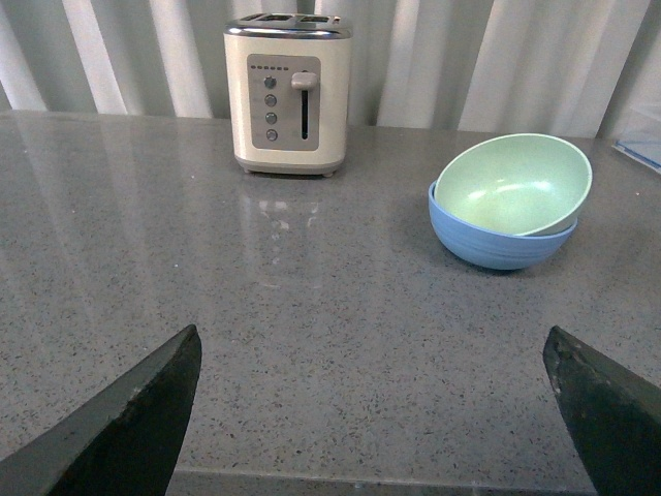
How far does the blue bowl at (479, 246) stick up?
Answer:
about 4.8 cm
